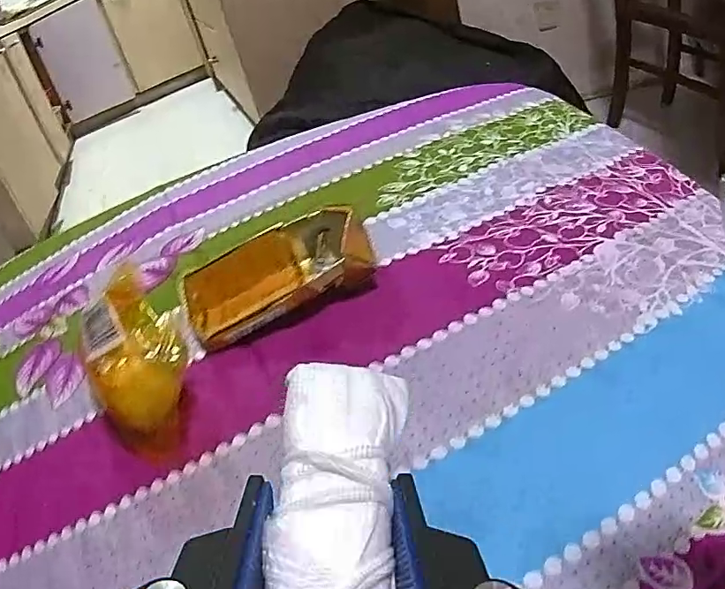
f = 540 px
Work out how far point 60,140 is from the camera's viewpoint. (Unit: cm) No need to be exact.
223 centimeters.
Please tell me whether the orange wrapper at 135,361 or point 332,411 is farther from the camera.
The orange wrapper at 135,361.
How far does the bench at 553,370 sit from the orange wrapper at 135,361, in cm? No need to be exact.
19 centimeters.
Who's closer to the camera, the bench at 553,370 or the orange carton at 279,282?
The bench.
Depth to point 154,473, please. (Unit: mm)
226 millimeters.
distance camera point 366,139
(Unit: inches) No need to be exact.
17 inches.
